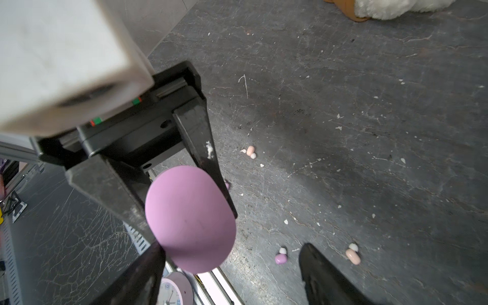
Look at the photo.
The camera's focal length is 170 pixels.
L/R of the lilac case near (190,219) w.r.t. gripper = Left.
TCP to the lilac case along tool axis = 0.7 cm.
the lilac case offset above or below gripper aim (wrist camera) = Up by 1.5 cm.
